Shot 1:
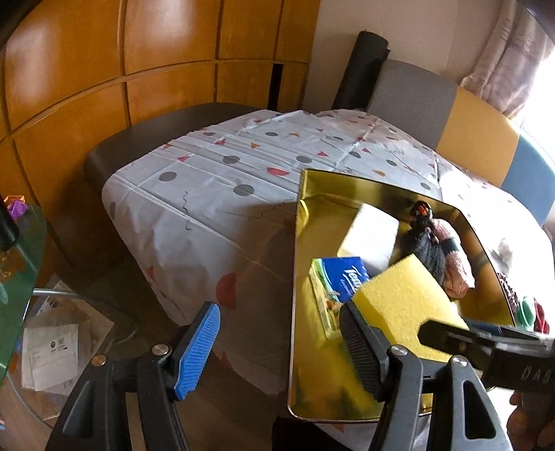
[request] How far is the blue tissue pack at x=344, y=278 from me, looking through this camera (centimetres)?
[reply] about 19.5 cm
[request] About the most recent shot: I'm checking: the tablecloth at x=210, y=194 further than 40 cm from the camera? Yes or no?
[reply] no
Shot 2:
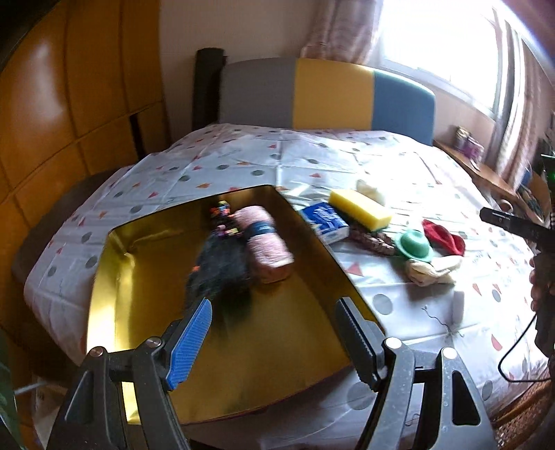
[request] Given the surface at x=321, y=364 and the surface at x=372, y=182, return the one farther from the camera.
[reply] the surface at x=372, y=182
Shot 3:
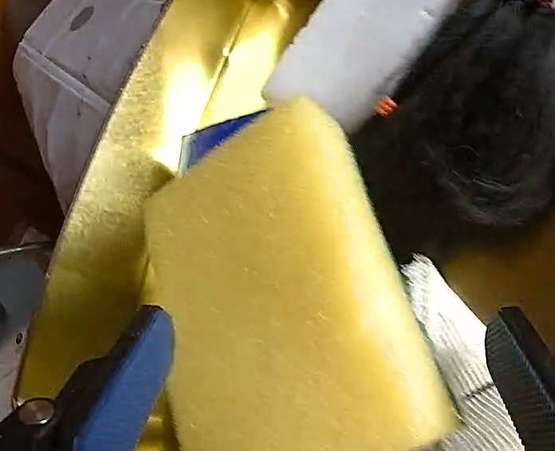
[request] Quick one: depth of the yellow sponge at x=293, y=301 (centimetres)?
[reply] about 13.1 cm
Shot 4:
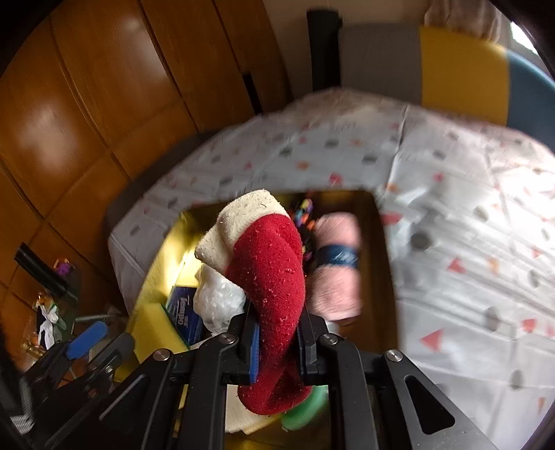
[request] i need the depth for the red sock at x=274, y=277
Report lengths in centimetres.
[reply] about 9.6 cm
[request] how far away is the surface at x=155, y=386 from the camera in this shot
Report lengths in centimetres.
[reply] about 5.0 cm
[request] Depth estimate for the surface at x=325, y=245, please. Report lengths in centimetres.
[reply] about 21.3 cm
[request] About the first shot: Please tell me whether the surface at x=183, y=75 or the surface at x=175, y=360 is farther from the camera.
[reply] the surface at x=183, y=75
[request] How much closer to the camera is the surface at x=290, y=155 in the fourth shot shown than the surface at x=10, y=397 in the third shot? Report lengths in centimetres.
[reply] 22.9 cm
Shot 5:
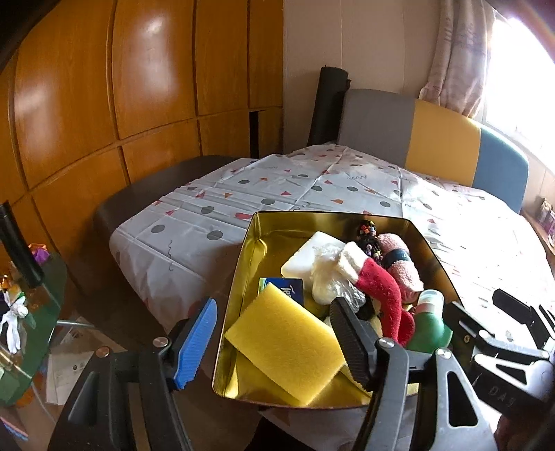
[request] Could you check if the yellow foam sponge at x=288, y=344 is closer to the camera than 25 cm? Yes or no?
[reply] yes
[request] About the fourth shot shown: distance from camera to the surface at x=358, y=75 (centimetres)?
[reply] about 66.0 cm
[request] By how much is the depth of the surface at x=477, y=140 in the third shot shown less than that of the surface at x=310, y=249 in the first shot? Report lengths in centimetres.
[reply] 12.5 cm
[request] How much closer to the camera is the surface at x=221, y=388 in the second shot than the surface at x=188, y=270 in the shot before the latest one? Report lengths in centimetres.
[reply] 13.3 cm
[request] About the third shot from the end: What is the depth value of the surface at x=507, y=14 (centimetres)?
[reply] about 13.7 cm
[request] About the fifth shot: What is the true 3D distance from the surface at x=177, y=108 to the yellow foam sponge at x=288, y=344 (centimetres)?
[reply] about 93.3 cm
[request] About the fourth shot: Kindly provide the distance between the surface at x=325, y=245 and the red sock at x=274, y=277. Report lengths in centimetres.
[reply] about 12.8 cm
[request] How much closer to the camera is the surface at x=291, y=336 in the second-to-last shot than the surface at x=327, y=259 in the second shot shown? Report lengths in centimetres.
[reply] 14.0 cm
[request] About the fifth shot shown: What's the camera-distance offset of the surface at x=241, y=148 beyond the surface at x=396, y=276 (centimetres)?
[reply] about 90.2 cm
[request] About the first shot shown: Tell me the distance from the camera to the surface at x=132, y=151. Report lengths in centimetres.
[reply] about 41.9 cm
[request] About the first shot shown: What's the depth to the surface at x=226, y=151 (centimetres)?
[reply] about 41.2 cm
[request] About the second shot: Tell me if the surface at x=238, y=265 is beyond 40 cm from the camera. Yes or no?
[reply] no
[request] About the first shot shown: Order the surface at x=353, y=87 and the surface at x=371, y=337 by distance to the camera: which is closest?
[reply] the surface at x=371, y=337
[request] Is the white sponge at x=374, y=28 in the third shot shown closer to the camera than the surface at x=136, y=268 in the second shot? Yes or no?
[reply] yes
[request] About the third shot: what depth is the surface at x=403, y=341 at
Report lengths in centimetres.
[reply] about 11.5 cm
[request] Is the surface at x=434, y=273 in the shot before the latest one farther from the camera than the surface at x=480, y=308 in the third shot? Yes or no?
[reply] yes
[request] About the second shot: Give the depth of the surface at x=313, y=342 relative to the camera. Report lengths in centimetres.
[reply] about 20.3 cm
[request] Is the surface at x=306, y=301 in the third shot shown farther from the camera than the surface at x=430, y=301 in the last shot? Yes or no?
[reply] no
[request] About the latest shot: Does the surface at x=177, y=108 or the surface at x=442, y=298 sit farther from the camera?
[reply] the surface at x=177, y=108
